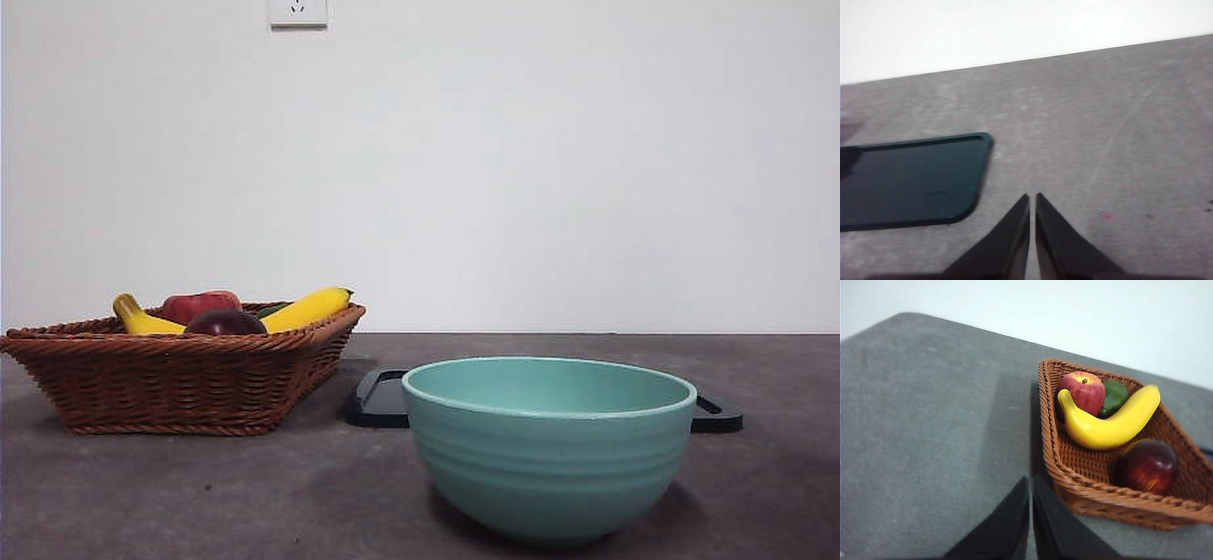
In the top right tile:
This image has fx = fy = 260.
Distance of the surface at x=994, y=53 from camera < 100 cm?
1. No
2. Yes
2
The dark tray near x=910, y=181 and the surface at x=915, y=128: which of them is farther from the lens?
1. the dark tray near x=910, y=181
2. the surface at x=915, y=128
2
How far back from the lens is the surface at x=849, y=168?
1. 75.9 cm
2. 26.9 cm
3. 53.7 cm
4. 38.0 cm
4
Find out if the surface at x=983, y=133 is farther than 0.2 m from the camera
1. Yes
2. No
1
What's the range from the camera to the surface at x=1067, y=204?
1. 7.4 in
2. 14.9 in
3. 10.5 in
3
